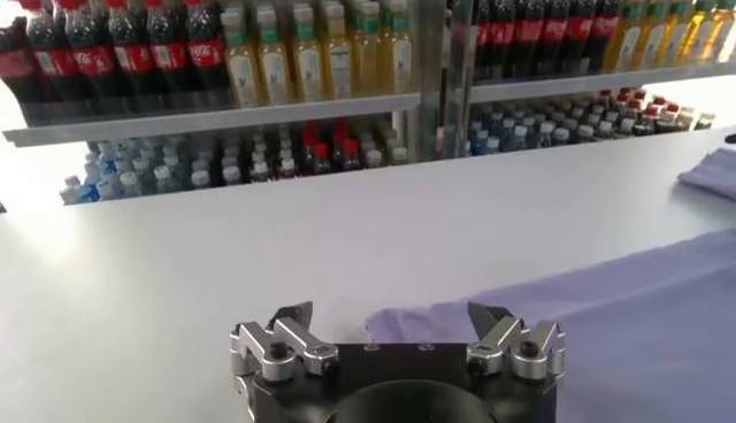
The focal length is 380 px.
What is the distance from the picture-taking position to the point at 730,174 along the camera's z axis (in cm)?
38.2

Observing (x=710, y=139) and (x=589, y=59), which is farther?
(x=589, y=59)

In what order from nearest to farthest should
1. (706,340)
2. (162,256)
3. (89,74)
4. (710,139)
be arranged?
(706,340) < (162,256) < (710,139) < (89,74)

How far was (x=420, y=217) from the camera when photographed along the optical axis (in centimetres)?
33.6

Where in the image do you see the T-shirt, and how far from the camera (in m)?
(610, 335), 0.228 m

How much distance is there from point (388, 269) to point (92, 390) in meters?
0.191

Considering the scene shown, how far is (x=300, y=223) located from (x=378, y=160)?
67.8 centimetres

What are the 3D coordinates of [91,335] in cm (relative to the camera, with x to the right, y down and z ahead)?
(-17.4, 7.4, 23.7)

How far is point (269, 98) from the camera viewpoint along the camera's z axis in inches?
34.12

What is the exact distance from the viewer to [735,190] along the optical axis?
0.355m

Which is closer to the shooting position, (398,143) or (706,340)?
(706,340)

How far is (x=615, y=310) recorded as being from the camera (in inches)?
9.60

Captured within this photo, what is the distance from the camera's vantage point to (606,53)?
1010mm

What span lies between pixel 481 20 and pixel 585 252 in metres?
0.770

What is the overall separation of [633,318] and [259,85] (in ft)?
2.681

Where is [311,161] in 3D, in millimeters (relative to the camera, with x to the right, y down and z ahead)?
(-147, -144, 978)

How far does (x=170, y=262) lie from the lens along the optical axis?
293mm

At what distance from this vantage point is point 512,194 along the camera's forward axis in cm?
36.6
